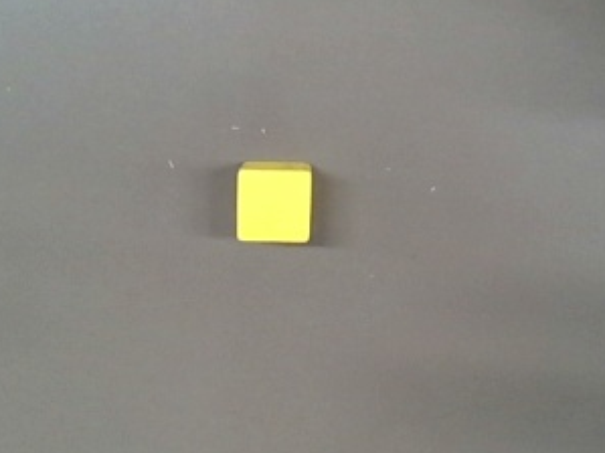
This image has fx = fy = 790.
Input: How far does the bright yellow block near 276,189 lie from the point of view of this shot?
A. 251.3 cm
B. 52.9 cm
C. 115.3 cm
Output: B. 52.9 cm
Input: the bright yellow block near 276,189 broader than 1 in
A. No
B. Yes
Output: B. Yes
